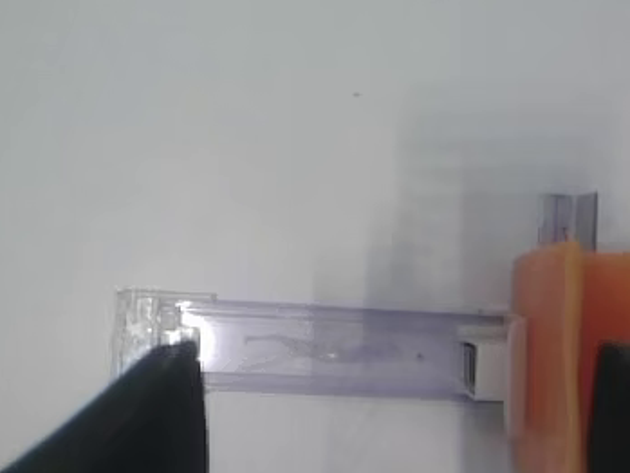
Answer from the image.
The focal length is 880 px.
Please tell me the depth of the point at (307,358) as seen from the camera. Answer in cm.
35.4

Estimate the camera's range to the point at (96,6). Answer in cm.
36.0

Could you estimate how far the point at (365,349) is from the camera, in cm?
35.3

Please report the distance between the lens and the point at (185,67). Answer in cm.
35.8

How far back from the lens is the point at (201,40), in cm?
35.8

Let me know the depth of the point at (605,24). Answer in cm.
35.0

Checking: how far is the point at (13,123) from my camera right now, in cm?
36.0

